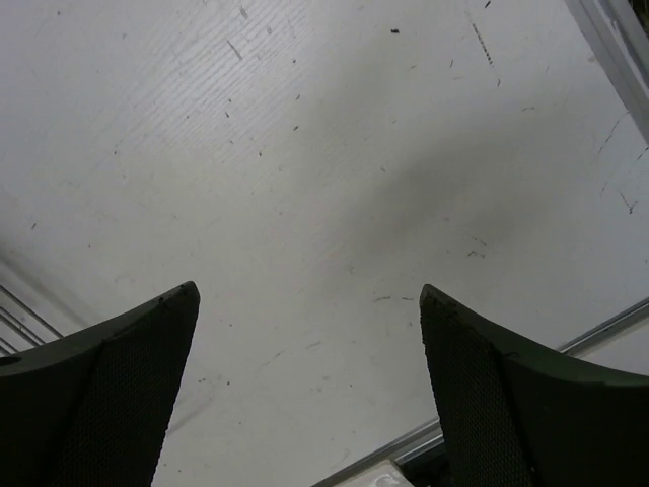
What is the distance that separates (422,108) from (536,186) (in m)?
0.11

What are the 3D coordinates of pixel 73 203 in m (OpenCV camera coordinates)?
(-0.214, -0.039, 0.335)

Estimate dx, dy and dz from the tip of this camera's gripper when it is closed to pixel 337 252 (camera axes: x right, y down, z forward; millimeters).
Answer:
(17, -14, 188)

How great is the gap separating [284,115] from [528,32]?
0.18m

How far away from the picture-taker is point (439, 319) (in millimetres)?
124

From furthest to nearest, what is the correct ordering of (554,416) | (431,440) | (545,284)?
1. (431,440)
2. (545,284)
3. (554,416)

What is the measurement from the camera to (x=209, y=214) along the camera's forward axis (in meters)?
0.33

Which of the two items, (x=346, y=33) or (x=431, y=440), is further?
(x=431, y=440)

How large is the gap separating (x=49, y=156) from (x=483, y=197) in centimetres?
35.2

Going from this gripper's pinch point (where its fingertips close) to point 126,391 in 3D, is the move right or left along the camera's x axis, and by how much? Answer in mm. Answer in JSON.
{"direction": "left", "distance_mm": 42}

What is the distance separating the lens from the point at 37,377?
6.6cm

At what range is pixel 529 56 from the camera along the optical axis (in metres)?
0.27

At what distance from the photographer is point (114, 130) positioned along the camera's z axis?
308mm

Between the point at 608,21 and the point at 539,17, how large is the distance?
46mm

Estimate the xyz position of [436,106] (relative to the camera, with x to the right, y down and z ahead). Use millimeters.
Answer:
(82, -105, 289)

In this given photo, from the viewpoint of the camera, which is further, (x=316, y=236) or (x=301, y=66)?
(x=316, y=236)

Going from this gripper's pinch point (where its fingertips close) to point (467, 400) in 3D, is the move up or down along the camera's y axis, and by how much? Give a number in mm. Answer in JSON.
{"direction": "down", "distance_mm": 22}

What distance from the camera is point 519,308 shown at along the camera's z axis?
34.7 cm

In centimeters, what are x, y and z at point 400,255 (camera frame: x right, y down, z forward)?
(6.3, 0.5, 33.5)

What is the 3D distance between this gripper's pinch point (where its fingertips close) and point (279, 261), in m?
0.20

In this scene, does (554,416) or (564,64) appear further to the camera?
(564,64)

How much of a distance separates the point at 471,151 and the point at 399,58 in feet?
0.28

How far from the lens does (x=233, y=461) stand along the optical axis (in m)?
0.44

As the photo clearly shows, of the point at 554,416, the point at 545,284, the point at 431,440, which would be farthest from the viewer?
the point at 431,440

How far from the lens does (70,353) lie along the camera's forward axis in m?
0.08

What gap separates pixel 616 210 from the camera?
0.31 m

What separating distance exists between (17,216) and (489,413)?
40.4cm
